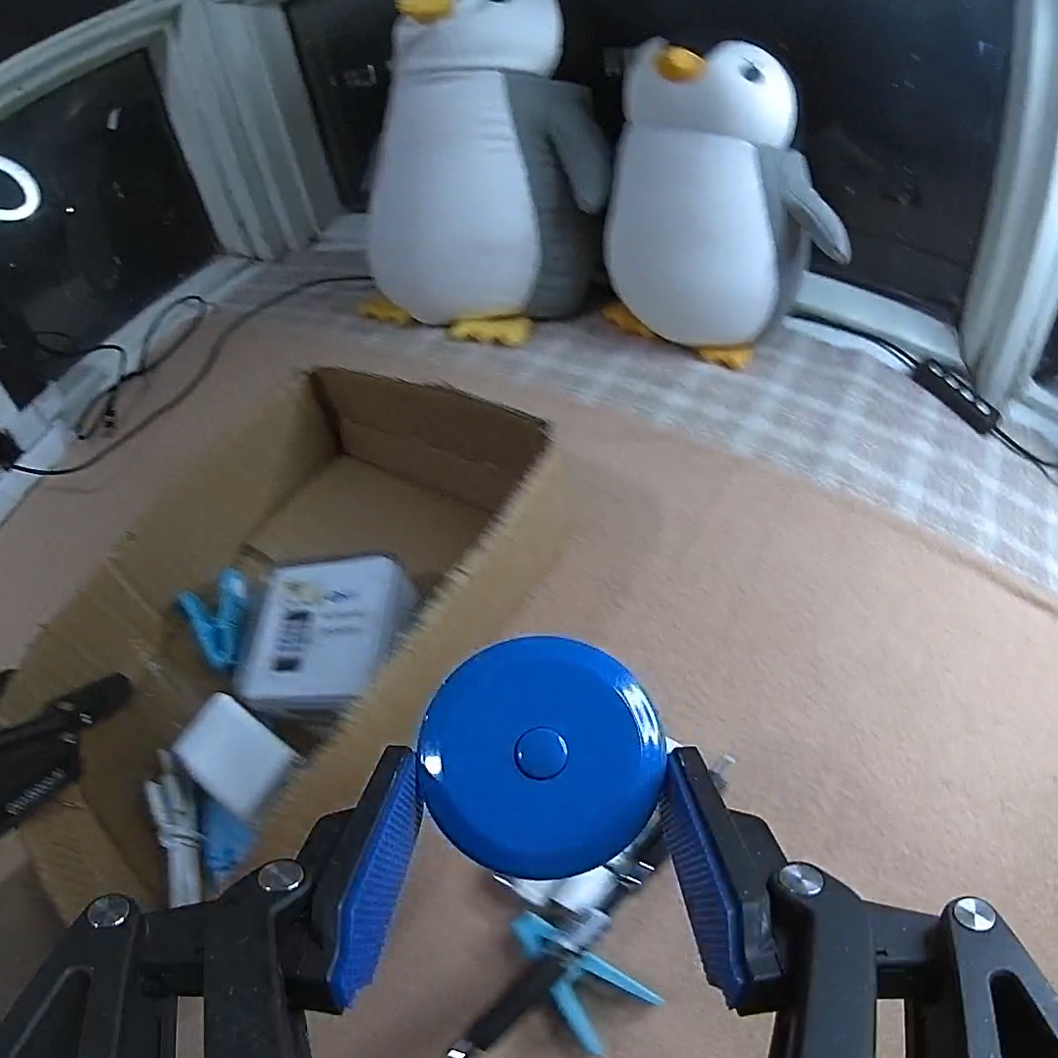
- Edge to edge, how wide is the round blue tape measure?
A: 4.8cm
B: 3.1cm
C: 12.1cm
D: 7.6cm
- A
